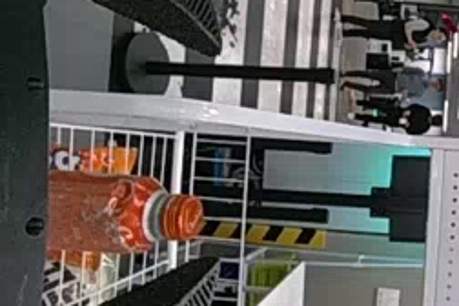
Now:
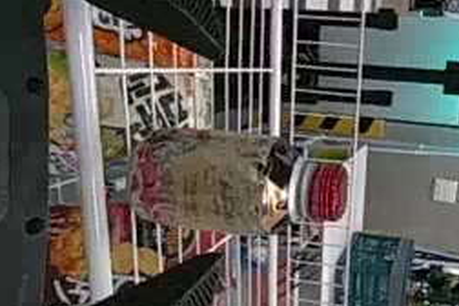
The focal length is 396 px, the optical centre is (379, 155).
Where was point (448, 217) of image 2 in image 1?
out of view
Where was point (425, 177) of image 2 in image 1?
[367, 288]
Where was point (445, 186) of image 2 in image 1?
[387, 296]
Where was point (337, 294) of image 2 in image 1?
out of view
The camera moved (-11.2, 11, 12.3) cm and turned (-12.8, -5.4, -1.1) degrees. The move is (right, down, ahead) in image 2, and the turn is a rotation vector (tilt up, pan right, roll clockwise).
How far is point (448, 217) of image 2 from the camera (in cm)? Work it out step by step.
Match in image 1: out of view, so can't triangulate
Depth by eye ≈ 219.0 cm
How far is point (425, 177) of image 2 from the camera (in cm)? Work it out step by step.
Match in image 1: (367, 288)
Lens distortion: small
Corrected for the turn = (367, 288) rotated by (12.8, 5.4, 1.1) degrees = (403, 195)
Disparity in x = 403 - 425 = -22 px
Pixels from centre = 403 - 379 = 24 px
Depth = (focal length × move right - pixels from centre × move ahead) / disparity = (396 × (-11.2) - 24 × 12.3) / (-22) = (-4435.2 - 295.2) / (-22) = -4730.4 / (-22) = 215.0 cm
